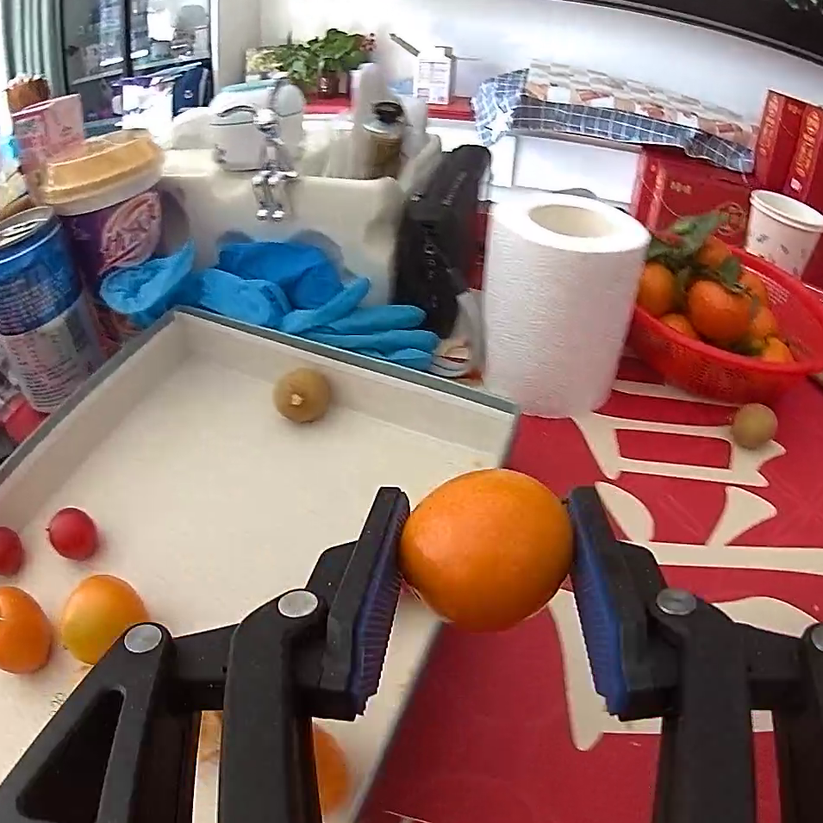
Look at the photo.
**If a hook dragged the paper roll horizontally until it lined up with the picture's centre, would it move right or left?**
Left.

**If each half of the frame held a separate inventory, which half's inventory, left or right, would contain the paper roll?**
Right.

